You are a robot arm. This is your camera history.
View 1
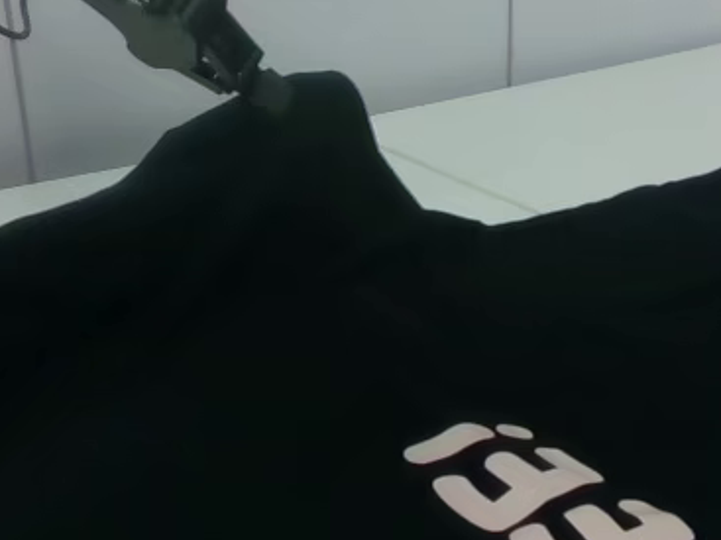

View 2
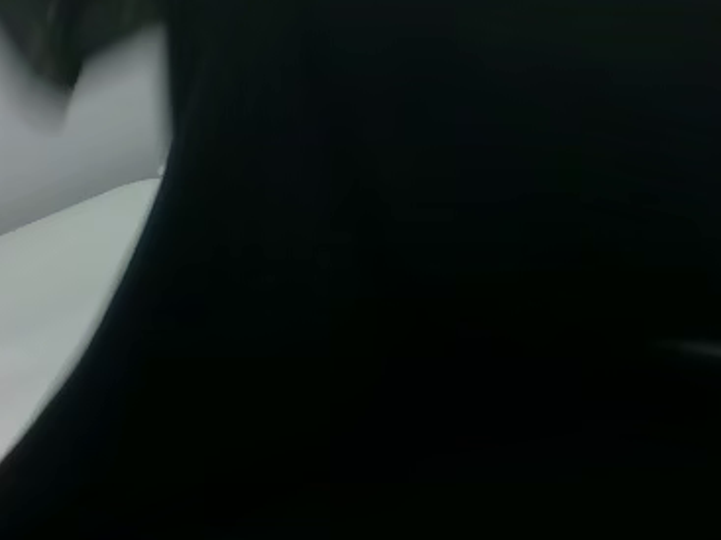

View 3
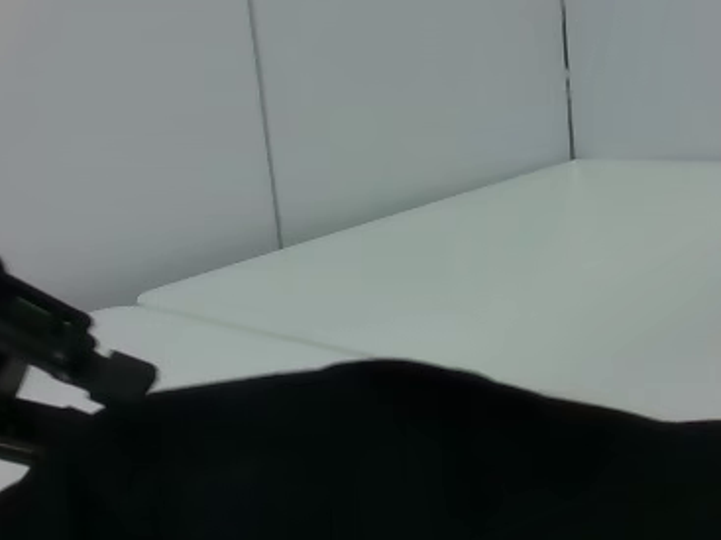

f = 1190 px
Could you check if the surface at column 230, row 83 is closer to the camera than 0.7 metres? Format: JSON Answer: {"result": false}
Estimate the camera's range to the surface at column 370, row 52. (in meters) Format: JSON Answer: {"result_m": 1.112}
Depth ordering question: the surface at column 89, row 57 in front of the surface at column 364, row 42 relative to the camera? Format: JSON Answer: {"result": true}
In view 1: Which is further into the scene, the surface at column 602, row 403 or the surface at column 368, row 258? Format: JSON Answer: {"result": "surface at column 368, row 258"}
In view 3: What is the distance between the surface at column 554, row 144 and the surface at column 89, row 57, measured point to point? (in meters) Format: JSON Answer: {"result_m": 0.556}
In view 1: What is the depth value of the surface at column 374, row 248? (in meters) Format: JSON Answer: {"result_m": 0.604}
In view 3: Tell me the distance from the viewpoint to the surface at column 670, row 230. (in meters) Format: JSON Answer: {"result_m": 0.947}
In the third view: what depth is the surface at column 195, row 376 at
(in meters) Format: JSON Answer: {"result_m": 0.718}
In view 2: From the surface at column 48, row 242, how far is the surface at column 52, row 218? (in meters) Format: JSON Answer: {"result_m": 0.058}
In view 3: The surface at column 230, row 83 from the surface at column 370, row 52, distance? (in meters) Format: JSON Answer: {"result_m": 0.158}
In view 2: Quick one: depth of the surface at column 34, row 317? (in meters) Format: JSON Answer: {"result_m": 0.645}
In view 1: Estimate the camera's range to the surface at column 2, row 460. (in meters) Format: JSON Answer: {"result_m": 0.438}
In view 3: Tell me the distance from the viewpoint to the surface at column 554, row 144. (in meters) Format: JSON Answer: {"result_m": 1.291}
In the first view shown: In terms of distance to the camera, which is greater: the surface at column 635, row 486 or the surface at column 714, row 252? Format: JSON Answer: {"result": "surface at column 714, row 252"}
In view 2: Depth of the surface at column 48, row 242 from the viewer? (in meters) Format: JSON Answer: {"result_m": 0.781}
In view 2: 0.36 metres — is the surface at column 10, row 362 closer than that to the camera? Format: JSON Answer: {"result": false}
